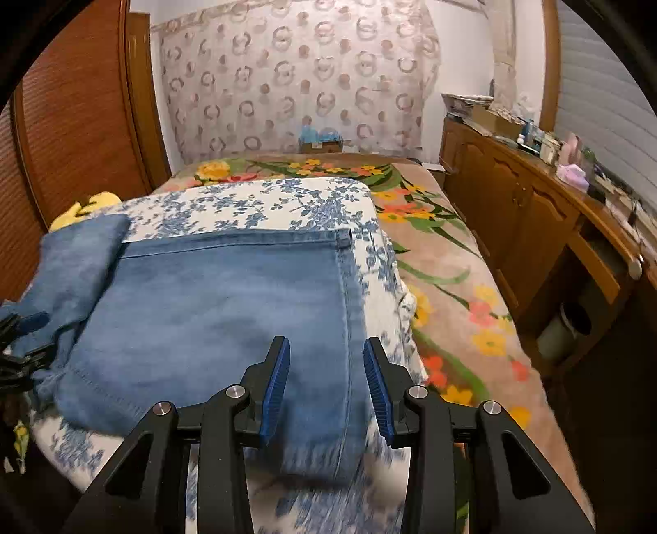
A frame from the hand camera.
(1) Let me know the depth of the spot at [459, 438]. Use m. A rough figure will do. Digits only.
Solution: 0.06
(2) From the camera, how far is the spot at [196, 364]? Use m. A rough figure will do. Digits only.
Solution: 0.16
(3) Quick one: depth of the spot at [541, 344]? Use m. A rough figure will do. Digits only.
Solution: 0.90
